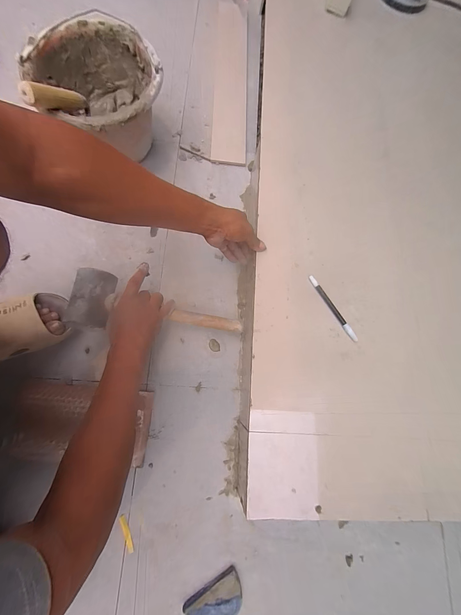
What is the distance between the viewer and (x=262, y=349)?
0.44 meters

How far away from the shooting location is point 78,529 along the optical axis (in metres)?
0.25

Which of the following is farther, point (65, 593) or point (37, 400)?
point (37, 400)

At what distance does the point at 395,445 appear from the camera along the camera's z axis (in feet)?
1.36

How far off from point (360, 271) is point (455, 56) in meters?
0.75

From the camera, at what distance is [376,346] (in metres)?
0.47

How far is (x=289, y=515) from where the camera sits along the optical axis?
373 mm

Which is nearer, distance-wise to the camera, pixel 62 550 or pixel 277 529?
pixel 62 550

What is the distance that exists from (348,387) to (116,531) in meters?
0.47

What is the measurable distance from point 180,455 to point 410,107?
87.2 cm

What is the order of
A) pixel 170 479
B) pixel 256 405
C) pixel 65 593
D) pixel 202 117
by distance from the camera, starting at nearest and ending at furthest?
pixel 65 593 < pixel 256 405 < pixel 170 479 < pixel 202 117

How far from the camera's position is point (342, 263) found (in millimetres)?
505

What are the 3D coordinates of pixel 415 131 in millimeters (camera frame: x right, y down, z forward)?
(407, -387, 560)

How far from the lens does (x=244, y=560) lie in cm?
43.2

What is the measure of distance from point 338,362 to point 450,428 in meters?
0.22

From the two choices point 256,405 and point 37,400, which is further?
point 37,400

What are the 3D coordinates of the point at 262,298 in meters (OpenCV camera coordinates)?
(0.058, -0.016, 0.461)

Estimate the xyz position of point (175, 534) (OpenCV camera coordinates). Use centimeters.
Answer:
(-9.7, 40.4, 44.0)

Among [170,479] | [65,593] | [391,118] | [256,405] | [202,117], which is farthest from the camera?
[202,117]

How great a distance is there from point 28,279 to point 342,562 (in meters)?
0.82

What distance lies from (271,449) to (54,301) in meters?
0.49

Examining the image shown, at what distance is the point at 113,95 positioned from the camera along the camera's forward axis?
59.5 cm

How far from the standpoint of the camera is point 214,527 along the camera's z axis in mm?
446
